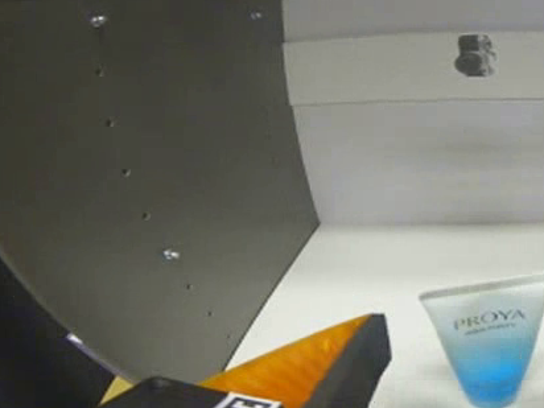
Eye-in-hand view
<question>Okay, how far behind the spot at pixel [167, 402] does the spot at pixel [189, 374] sit in centimeters? Answer in JSON.</question>
<answer>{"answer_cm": 19}</answer>
<question>distance camera the spot at pixel [303, 361]
I need it in centimeters. Answer in JSON.</question>
<answer>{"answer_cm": 13}</answer>
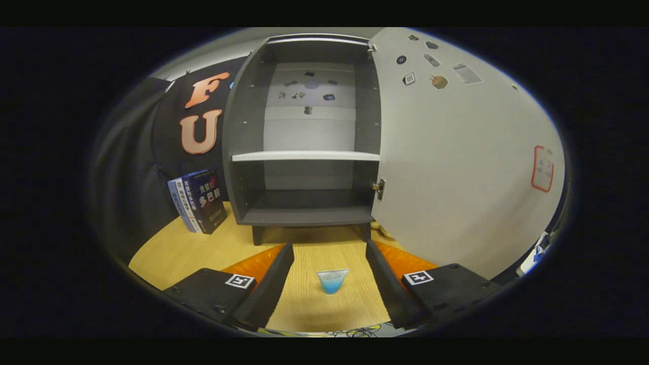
<question>Okay, how far behind the spot at pixel [273, 215] does the spot at pixel [273, 174] sit in centimeters? Answer in JSON.</question>
<answer>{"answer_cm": 22}</answer>
<question>distance camera the spot at pixel [296, 216]
I need it in centimeters. Answer in JSON.</question>
<answer>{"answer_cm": 45}</answer>
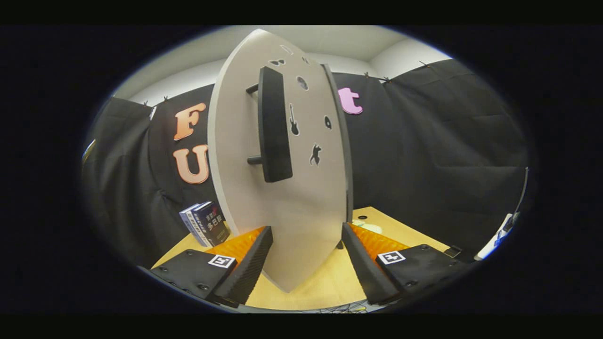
<question>Okay, how far behind the spot at pixel [215, 262] does the spot at pixel [429, 197] sit in centimeters? Answer in JSON.</question>
<answer>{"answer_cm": 77}</answer>
<question>distance camera the boxed book seen at [206, 225]
I need it in centimeters. Answer in JSON.</question>
<answer>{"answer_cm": 54}</answer>
